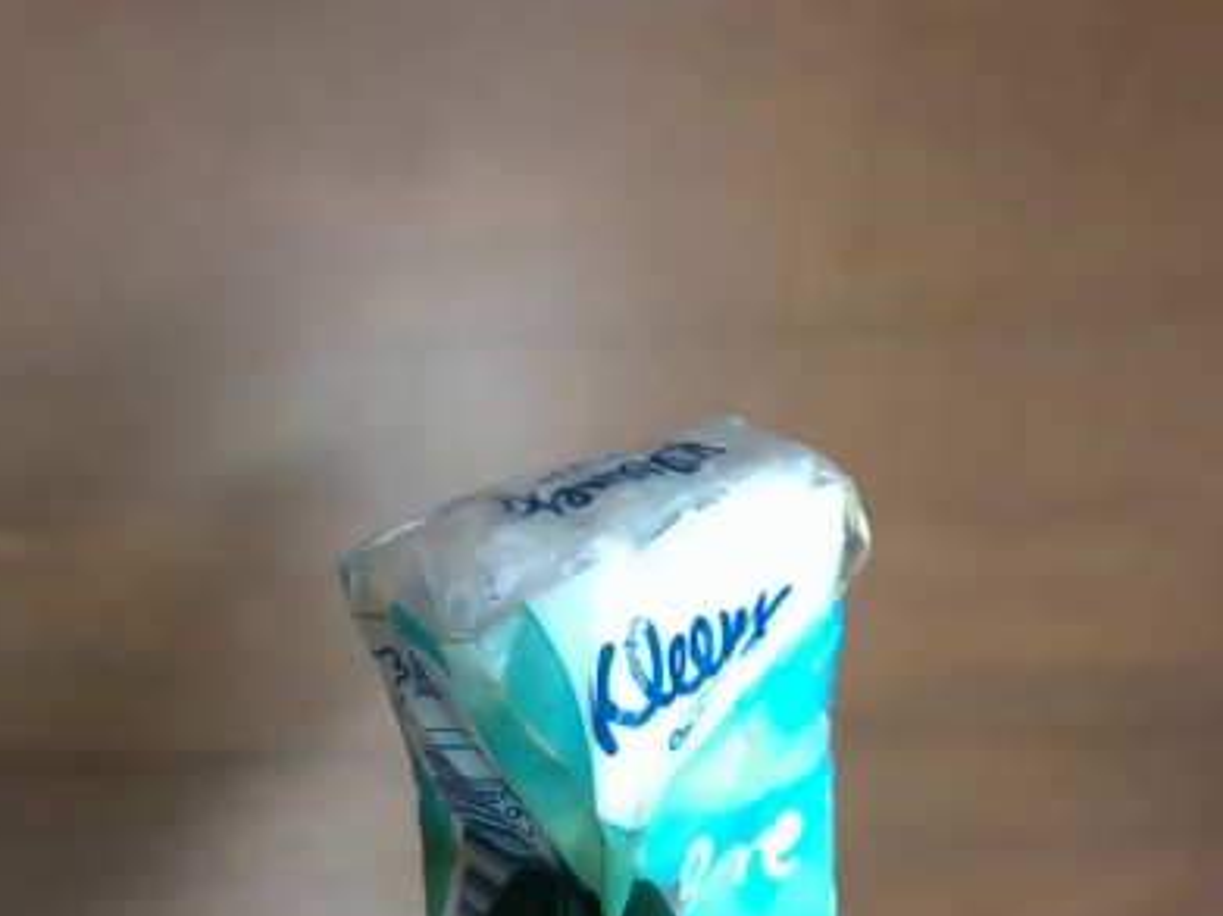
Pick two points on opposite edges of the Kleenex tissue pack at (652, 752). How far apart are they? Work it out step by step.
Real span: about 4.5 cm
Edge pixels: (419, 804), (828, 714)
Apparent span = sqrt((828 - 419)^2 + (804 - 714)^2) = 419 px
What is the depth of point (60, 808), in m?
0.313
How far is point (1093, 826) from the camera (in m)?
0.443
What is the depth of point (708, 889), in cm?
11.0
